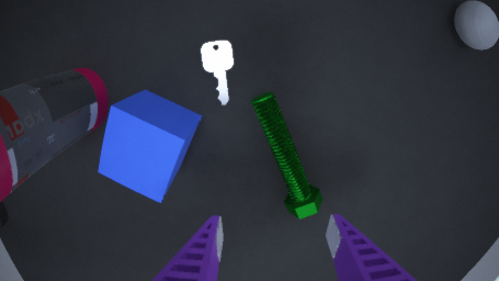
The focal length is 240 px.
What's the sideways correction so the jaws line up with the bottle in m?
Left by 0.118 meters.

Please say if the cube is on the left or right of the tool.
Left.

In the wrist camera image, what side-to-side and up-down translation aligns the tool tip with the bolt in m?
Right by 0.012 meters; up by 0.003 meters.

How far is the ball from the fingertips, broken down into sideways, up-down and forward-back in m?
Right by 0.144 meters; up by 0.112 meters; forward by 0.053 meters.

